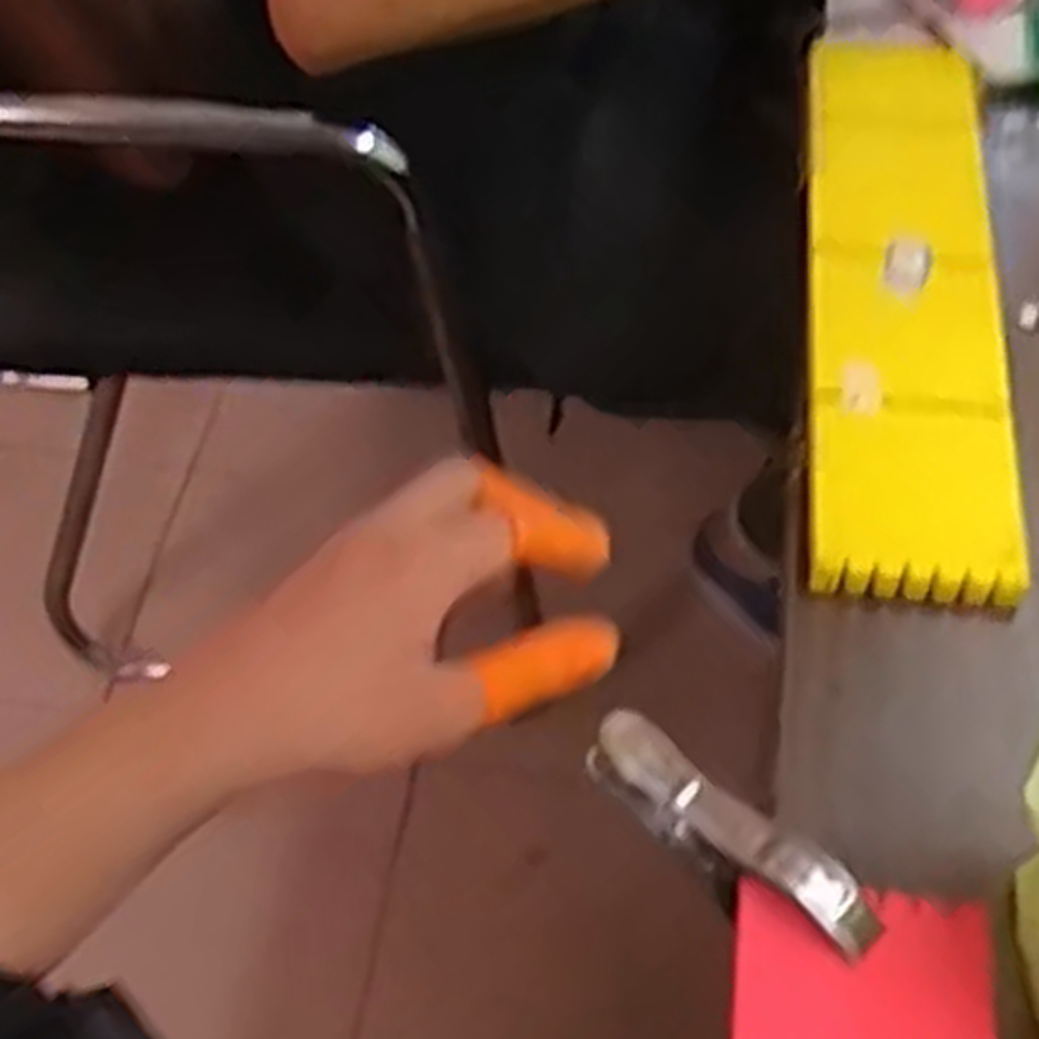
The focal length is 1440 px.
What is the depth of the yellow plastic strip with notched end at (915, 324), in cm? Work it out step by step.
Endpoints: (925, 42), (922, 607)
Actual size ≈ 26.0 cm
Apparent size = √((925 - 922)² + (607 - 42)²) = 565 px
Depth = focal length × actual size / apparent size = 1440 × 26.0 / 565 = 66.3 cm
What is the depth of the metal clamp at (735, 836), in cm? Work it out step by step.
Endpoints: (596, 736), (873, 944)
Actual size ≈ 12.1 cm
Apparent size = √((873 - 596)² + (944 - 736)²) = 346 px
Depth = focal length × actual size / apparent size = 1440 × 12.1 / 346 = 50.4 cm
